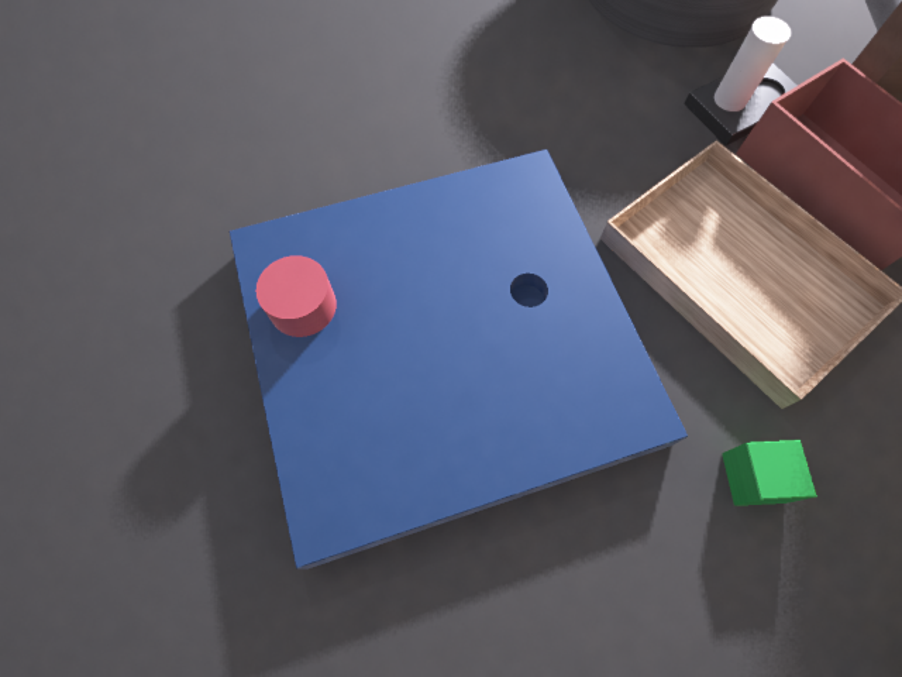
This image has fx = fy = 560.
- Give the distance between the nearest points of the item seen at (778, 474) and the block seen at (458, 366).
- about 27 millimeters
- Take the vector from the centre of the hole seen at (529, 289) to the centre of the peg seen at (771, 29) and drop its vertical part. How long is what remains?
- about 223 millimeters
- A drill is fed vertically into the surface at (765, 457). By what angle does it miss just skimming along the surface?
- about 90°
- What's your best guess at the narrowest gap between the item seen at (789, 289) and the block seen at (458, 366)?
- about 17 millimeters
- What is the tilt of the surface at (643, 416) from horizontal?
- about 0°
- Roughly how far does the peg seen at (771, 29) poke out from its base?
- about 55 millimeters
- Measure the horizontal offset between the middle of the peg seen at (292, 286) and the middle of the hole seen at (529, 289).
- about 131 millimeters
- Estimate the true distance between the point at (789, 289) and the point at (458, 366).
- about 218 millimeters
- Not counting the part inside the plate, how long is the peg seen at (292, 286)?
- about 24 millimeters
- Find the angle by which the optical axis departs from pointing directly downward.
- about 23°
